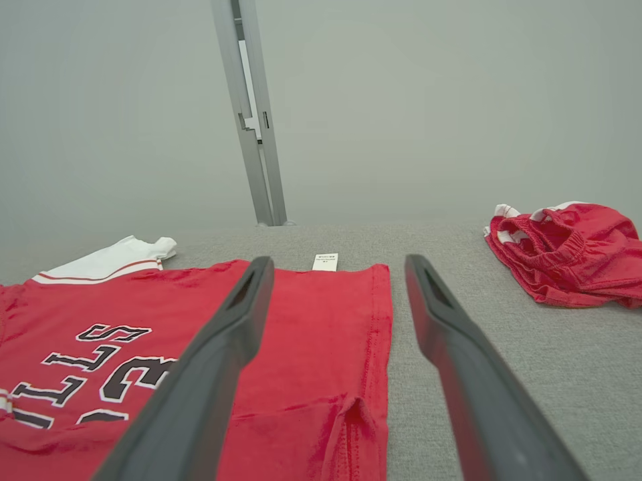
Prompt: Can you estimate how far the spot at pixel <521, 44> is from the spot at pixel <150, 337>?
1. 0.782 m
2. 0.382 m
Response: 1

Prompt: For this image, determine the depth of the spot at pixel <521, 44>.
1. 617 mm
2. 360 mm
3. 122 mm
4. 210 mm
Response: 1

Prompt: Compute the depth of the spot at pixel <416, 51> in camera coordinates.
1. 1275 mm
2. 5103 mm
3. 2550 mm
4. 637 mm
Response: 4

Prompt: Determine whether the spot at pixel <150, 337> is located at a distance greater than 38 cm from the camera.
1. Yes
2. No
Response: 2

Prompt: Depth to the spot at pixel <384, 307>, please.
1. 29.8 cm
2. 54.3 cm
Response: 1

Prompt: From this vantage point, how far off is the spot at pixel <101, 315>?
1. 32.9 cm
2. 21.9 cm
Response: 1

